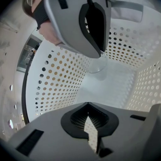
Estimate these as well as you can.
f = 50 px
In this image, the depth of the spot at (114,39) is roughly 3.6 inches.
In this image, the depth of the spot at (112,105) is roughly 6.4 inches.
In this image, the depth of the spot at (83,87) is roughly 9.6 inches.
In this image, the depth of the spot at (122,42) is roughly 3.1 inches.
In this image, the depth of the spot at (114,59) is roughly 6.7 inches.
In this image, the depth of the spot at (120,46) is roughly 3.8 inches.
